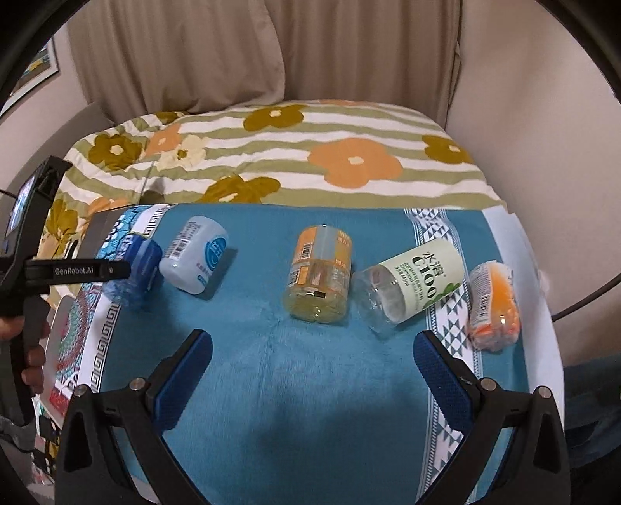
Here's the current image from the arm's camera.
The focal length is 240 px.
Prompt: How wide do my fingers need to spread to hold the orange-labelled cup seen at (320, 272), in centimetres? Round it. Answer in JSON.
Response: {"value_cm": 6}

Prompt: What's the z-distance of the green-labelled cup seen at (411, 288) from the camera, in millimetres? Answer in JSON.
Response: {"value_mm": 192}

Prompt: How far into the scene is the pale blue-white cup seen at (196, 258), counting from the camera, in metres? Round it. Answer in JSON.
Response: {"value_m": 0.23}

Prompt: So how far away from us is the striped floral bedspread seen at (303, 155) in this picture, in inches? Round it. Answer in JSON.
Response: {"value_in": 28}

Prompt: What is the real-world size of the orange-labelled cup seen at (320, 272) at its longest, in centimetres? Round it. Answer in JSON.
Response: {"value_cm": 10}

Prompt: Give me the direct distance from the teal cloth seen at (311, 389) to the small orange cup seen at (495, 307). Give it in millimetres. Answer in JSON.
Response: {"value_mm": 198}

